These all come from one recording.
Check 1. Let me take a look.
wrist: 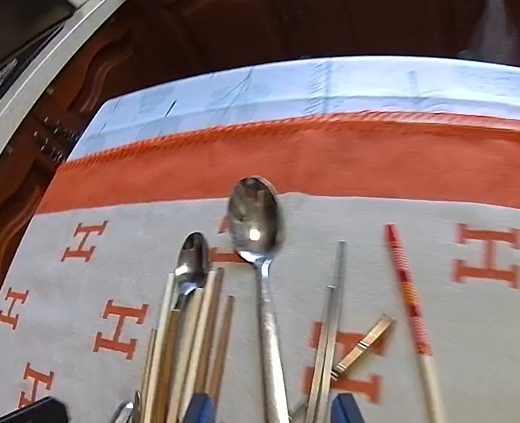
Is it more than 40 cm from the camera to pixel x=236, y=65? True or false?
True.
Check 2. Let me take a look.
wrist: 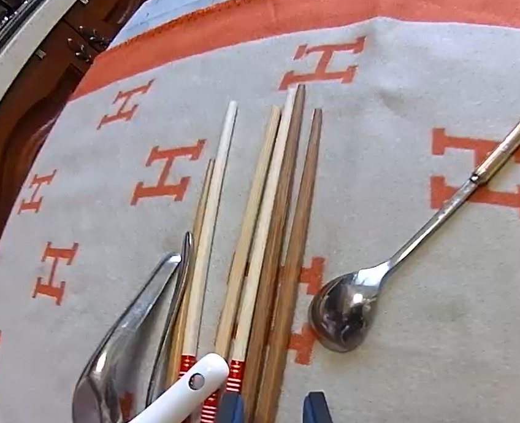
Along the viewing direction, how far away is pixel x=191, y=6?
About 36.8 cm.
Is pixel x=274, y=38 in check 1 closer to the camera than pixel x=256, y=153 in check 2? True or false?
False.
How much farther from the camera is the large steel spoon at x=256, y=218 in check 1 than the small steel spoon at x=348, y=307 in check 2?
12.6 cm.
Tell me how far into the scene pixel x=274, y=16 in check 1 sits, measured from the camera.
About 74.6 cm.
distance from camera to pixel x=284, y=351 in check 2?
About 14.1 cm.
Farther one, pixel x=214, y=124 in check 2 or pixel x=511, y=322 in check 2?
Pixel x=214, y=124 in check 2.
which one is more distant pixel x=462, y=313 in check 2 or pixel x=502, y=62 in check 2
Pixel x=502, y=62 in check 2.
